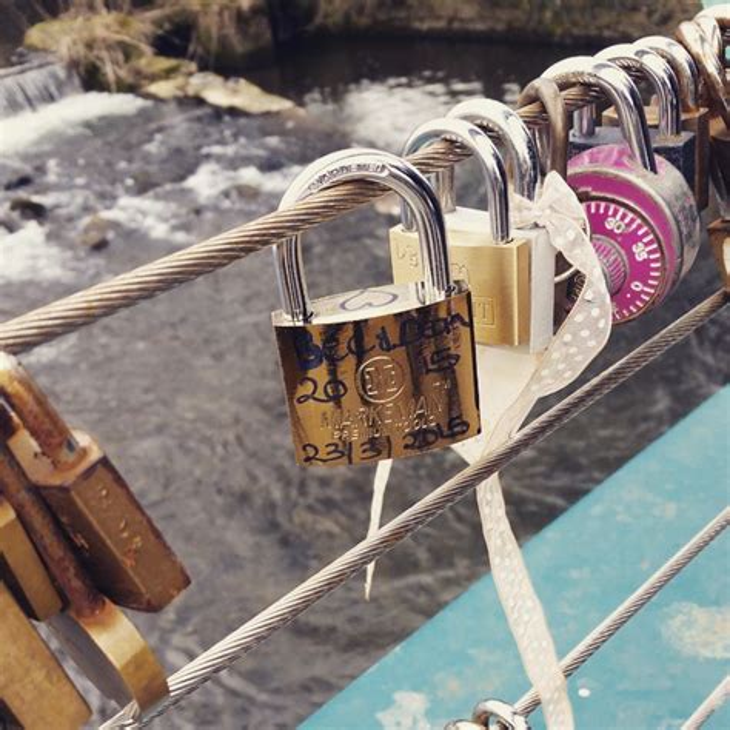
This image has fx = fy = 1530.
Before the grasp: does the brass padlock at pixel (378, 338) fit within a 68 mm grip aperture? Yes.
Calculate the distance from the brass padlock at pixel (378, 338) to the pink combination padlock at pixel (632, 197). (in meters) That's roughly 0.106 m.
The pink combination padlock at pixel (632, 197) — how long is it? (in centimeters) It measures roughly 7.5 cm.
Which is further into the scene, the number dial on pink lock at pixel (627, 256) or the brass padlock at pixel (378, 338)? That would be the number dial on pink lock.
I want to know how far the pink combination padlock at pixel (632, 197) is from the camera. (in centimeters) Somewhere near 45.4 cm.
